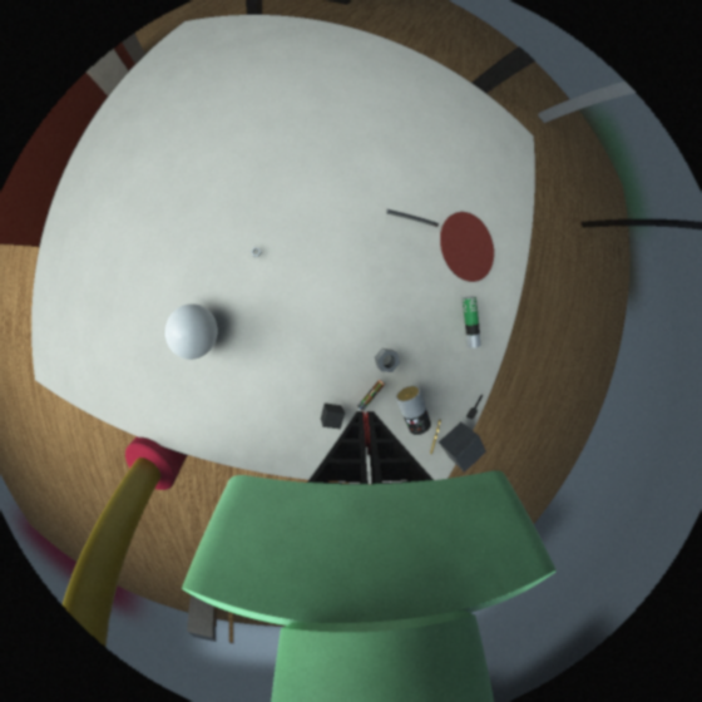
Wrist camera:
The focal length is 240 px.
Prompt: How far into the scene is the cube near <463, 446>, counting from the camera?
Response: 0.314 m.

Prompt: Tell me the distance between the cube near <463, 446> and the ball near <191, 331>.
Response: 0.377 m.

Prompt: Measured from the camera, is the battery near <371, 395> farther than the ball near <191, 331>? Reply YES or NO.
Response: YES.

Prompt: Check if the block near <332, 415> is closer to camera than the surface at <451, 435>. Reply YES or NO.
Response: YES.

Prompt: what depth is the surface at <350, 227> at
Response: 0.246 m.

